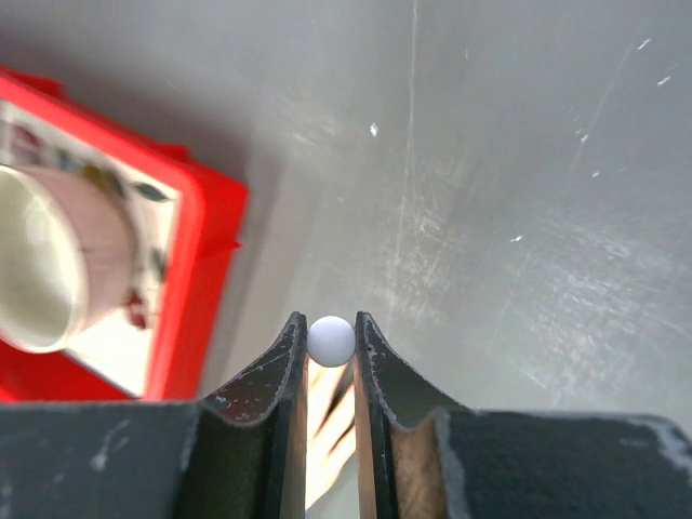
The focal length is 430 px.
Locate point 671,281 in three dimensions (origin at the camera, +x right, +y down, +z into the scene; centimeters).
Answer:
(18.0, 1.0, 23.2)

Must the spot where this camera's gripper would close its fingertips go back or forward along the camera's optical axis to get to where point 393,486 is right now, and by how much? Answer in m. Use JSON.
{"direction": "back", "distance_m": 0.092}

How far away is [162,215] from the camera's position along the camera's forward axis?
319 millimetres

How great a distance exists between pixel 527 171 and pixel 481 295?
82 mm

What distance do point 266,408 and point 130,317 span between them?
343mm

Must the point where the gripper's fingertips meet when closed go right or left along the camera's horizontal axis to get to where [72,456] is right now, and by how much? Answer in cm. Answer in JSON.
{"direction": "left", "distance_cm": 1.7}

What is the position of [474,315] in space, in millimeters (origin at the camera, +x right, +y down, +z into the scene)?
(85, 34, 280)

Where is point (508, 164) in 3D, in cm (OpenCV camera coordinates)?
(9.6, -5.8, 24.9)

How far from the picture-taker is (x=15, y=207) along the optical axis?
1.138ft

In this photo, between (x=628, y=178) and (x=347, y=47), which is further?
(x=347, y=47)

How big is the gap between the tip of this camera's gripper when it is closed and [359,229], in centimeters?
15.4

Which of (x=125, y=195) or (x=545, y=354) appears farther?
(x=125, y=195)

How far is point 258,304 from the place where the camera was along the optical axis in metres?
0.346

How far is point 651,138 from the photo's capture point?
219mm

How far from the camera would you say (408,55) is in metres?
0.256

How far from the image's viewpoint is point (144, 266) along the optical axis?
33.9cm

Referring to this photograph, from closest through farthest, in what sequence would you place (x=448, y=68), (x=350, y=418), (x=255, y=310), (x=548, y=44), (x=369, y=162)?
1. (x=548, y=44)
2. (x=448, y=68)
3. (x=369, y=162)
4. (x=350, y=418)
5. (x=255, y=310)

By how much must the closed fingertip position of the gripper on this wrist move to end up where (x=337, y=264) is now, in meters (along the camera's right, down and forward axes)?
(-0.002, -0.019, 0.160)

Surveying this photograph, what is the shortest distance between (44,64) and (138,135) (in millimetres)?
125

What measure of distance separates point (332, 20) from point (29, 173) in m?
0.230

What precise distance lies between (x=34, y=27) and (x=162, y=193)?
213 millimetres

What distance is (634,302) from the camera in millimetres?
241

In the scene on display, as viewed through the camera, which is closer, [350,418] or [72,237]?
[72,237]

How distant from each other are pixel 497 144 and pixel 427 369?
0.158 meters

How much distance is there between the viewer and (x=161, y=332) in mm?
284

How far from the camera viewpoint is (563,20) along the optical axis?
0.222m

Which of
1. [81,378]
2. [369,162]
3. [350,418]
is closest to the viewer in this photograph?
[369,162]
